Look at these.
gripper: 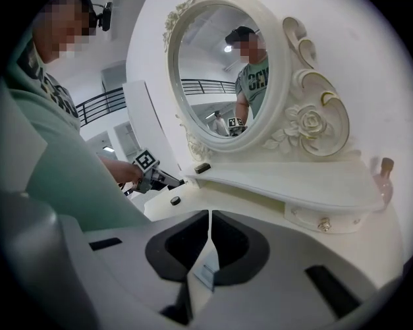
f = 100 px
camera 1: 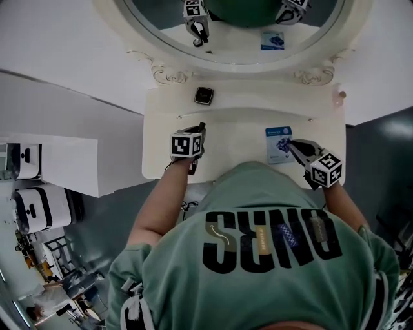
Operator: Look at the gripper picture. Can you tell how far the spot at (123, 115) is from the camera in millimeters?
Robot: 2406 mm
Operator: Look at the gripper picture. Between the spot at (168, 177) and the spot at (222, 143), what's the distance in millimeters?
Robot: 245 mm
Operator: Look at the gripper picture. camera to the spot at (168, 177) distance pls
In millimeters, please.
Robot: 371 mm
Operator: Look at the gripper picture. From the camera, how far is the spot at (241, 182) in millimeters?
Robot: 247 mm
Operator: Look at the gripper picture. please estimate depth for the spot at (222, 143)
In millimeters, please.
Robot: 365 mm
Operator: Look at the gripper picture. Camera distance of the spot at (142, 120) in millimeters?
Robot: 878 mm
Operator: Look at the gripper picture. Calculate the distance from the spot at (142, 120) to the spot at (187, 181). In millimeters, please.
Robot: 863 mm
